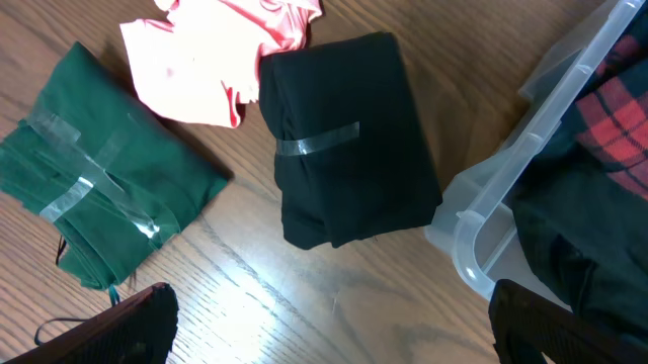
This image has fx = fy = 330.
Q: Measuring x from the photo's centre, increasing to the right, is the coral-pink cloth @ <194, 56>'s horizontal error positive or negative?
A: negative
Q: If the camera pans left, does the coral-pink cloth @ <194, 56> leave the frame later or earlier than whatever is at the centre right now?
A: later
